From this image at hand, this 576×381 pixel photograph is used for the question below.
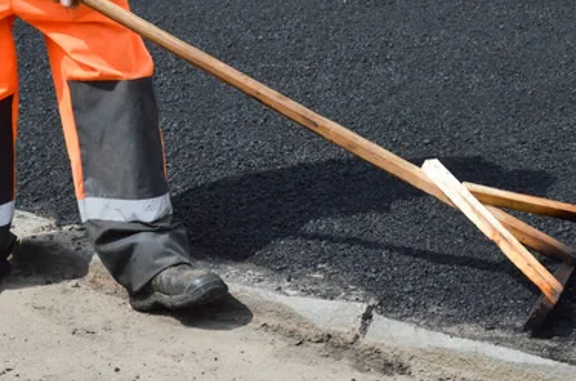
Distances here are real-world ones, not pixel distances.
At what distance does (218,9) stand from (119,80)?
5.18 meters

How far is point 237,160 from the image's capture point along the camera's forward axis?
32.7 feet

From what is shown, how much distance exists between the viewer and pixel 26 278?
8.79 metres

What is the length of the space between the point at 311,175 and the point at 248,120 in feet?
3.40

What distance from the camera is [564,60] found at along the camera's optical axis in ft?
38.5

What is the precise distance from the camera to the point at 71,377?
7.52m

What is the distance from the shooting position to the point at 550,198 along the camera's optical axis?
30.1ft

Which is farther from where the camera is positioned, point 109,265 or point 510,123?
point 510,123

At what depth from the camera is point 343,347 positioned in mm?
7850

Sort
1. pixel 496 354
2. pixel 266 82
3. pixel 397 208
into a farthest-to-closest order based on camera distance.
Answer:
pixel 266 82 > pixel 397 208 > pixel 496 354

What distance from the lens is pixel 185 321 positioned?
26.8ft

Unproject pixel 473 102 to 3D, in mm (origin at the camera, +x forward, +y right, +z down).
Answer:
(10912, 733, -348)

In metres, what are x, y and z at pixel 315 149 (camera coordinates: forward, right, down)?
(10.09, 0.10, -0.15)

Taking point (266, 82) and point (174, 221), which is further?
point (266, 82)

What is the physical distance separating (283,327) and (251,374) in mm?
525

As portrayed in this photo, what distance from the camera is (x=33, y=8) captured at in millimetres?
8136

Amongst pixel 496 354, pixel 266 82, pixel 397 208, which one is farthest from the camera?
pixel 266 82

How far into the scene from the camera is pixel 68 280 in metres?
8.74

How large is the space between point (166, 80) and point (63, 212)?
7.43 ft

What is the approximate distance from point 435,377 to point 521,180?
6.76 feet

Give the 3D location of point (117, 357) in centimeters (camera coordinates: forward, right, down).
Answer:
(774, -48, 47)

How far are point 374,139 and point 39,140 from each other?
127cm
